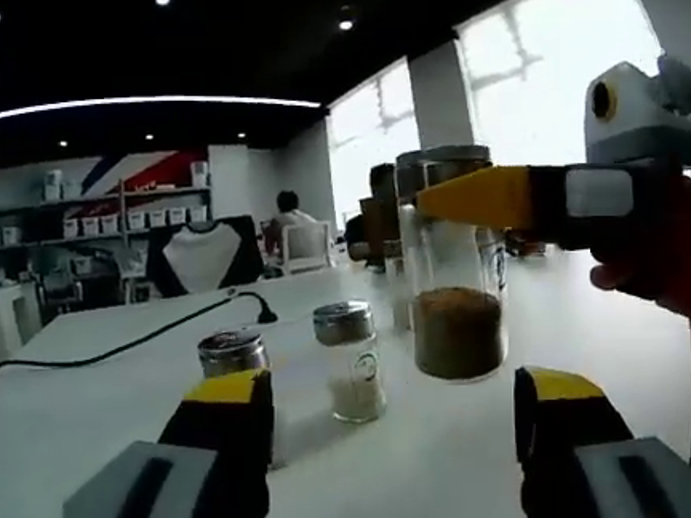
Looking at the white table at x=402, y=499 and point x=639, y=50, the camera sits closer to the white table at x=402, y=499.
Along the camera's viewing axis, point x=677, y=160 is 10.6 cm out.
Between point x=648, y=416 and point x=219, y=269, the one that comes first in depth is point x=648, y=416.
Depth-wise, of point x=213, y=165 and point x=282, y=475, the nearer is point x=282, y=475.
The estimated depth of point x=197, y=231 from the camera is 122.7 cm.
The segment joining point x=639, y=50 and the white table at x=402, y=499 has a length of 266.6 cm.
